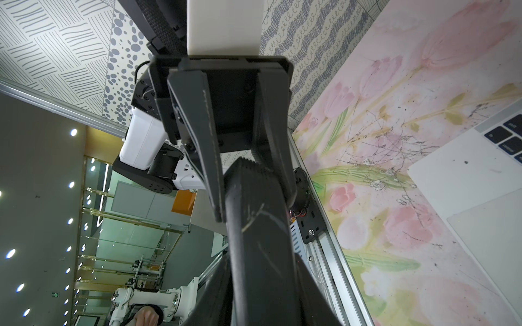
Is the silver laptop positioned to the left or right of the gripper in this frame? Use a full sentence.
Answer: Relative to my fingers, the silver laptop is on my right.
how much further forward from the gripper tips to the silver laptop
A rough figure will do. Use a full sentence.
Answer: In the gripper's forward direction, the gap from the tips to the silver laptop measures 14 cm.
